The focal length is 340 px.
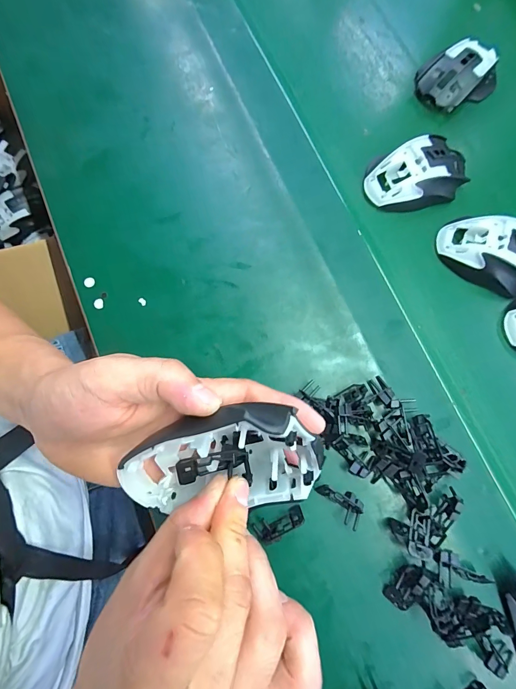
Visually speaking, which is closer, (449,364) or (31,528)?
(31,528)

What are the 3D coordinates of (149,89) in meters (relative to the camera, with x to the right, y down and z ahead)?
(-0.128, -0.300, 0.400)

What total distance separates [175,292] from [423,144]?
0.30 metres

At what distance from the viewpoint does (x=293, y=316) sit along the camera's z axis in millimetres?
345

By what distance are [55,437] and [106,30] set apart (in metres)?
0.49

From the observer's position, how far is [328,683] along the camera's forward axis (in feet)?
0.91

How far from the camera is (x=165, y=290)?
0.35 m

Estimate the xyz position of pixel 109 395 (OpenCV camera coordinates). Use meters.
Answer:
(-0.077, 0.027, 0.176)

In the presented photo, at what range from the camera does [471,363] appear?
347 millimetres

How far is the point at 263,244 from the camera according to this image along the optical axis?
1.196ft

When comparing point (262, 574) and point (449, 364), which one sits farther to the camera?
point (449, 364)

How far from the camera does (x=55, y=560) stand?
30.1cm

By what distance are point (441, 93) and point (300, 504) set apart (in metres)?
0.47

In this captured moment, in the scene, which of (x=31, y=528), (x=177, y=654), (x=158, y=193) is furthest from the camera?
(x=158, y=193)

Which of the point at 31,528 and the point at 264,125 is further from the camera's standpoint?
the point at 264,125

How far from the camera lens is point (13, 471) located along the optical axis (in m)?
0.31

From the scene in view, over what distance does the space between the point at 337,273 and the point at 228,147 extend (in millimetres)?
192

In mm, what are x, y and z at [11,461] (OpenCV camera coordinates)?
(-225, 107, 310)

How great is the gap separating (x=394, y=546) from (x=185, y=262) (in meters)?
0.34

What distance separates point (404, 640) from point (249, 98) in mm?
557

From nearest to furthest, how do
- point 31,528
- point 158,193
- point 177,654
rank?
point 177,654, point 31,528, point 158,193

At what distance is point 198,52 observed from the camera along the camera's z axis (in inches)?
16.35

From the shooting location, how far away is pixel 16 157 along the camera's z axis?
607 millimetres
